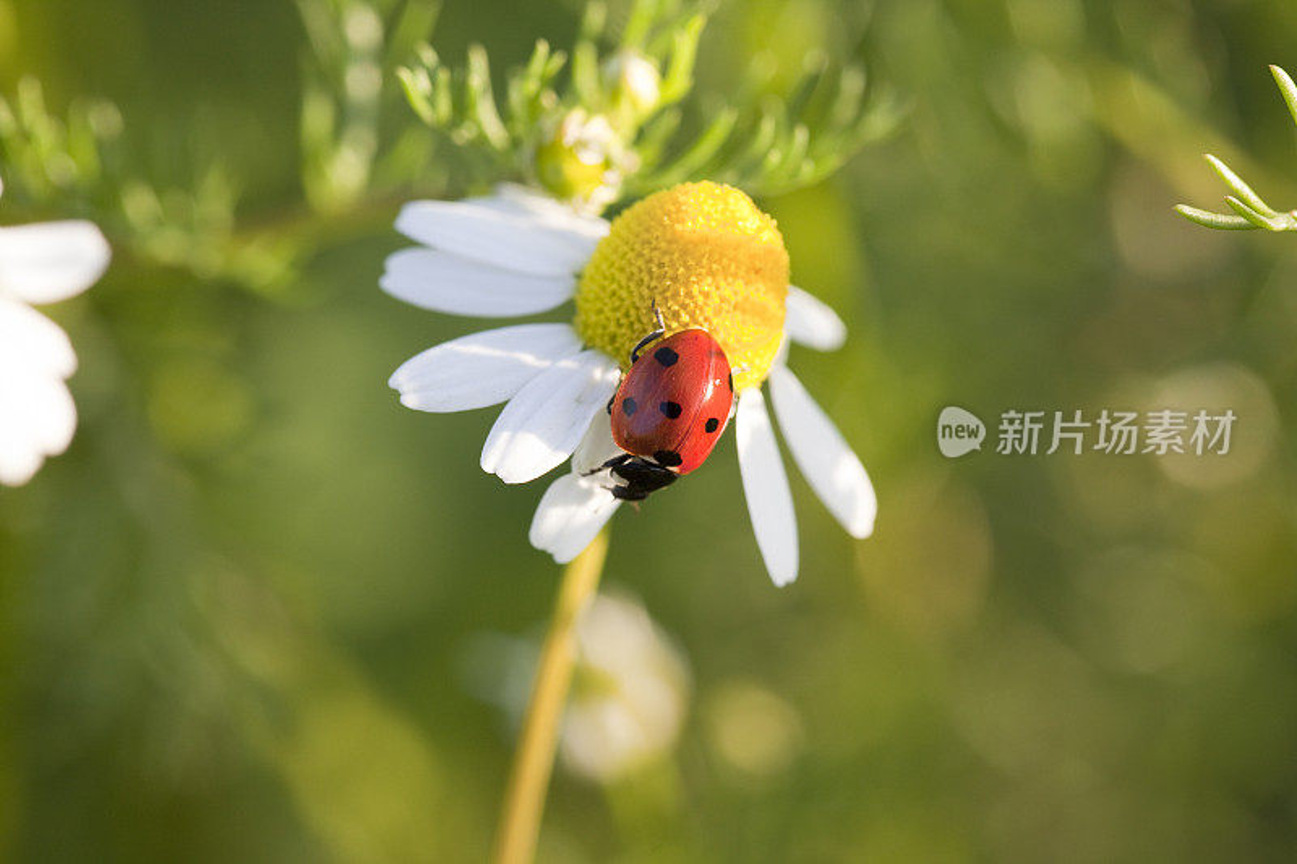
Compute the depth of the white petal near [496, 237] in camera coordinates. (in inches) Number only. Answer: 3.0
